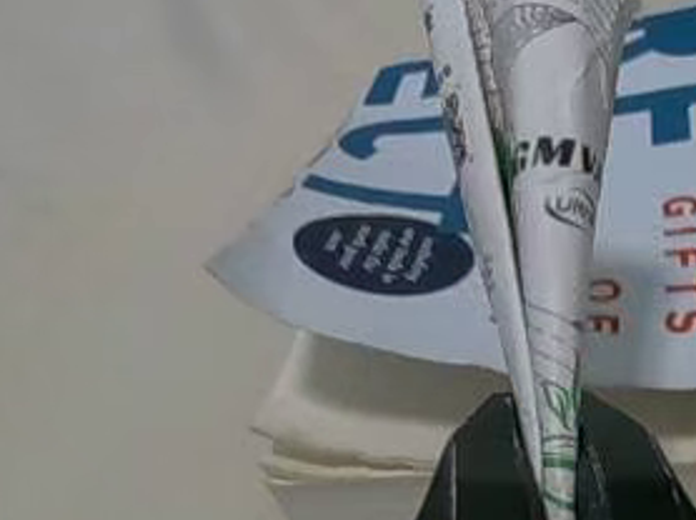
The spot at pixel <476, 111> to the spot at pixel <409, 466>, how far? I need it in cm.

10.0 centimetres

The spot at pixel <216, 71> to the spot at pixel <509, 308>, how far? I need it in cm.

28.1 centimetres

The spot at pixel <547, 141> to the spot at pixel <436, 371>, how far? I need it in cm.

9.9 centimetres

distance camera the spot at pixel <216, 71>
I need it in cm.

36.3 centimetres

More than 6 centimetres between the camera and the spot at pixel <547, 141>?

yes

What's farther from the viewpoint: the spot at pixel <476, 111> or the spot at pixel <436, 371>?

the spot at pixel <436, 371>

In this picture, how far from the camera is the spot at pixel <509, 308>? I need it in cm.

9.8 centimetres

Distance of the spot at pixel <409, 466> from the lens? I need it in cm.

19.6 centimetres

